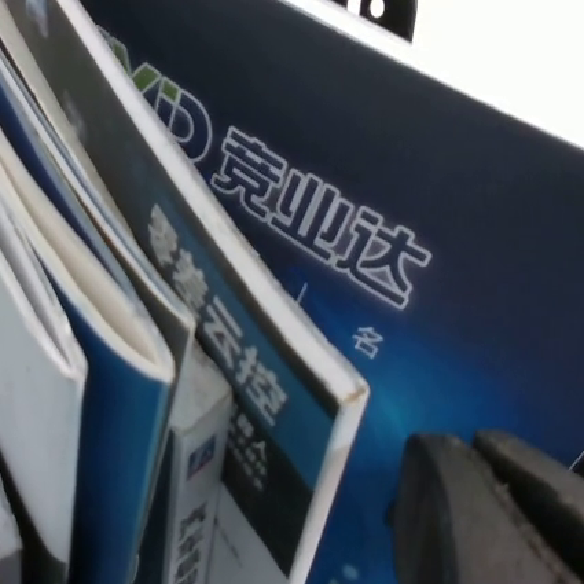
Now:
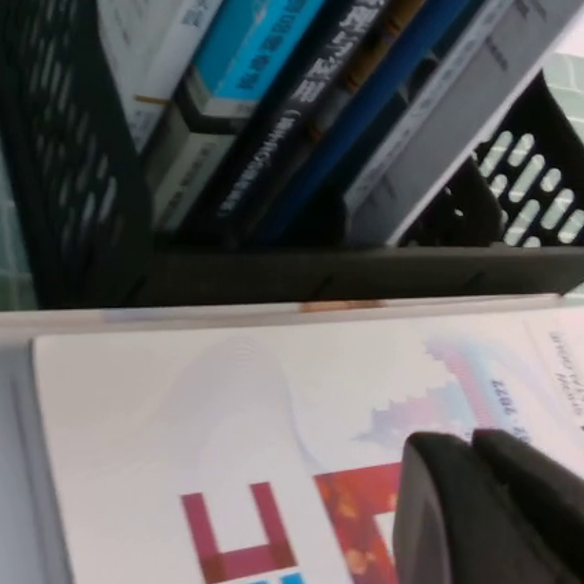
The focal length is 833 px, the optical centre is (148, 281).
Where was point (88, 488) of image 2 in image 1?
out of view
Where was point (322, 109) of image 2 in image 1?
out of view
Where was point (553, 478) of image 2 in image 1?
on the gripper
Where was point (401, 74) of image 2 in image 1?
out of view
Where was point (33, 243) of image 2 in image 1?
out of view
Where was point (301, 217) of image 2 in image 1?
out of view
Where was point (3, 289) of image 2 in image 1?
out of view
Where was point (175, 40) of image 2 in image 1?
out of view
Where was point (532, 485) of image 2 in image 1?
on the gripper
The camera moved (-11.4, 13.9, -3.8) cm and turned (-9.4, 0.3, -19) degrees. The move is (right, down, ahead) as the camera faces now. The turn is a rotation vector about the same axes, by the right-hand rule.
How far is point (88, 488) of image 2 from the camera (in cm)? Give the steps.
Match in image 1: out of view, so can't triangulate
Estimated depth ≈ 23.1 cm
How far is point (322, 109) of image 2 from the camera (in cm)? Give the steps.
Match in image 1: out of view, so can't triangulate
Estimated depth ≈ 28.9 cm
